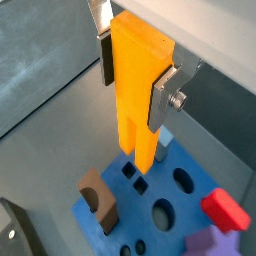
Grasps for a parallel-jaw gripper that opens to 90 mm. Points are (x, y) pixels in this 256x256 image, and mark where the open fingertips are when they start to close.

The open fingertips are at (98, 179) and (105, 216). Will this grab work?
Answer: No

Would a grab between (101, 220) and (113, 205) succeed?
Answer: No

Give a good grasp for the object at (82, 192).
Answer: [[90, 211], [112, 183]]

